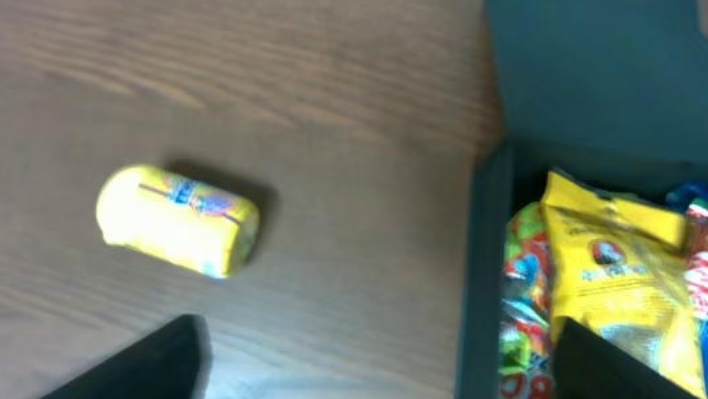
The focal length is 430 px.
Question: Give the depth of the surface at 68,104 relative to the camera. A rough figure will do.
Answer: approximately 359mm

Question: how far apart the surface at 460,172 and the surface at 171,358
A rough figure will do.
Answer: approximately 293mm

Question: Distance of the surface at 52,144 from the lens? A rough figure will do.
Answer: approximately 351mm

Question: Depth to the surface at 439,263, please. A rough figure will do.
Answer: approximately 330mm

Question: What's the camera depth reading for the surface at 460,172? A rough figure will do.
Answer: approximately 345mm

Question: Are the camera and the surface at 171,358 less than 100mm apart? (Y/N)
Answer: Y

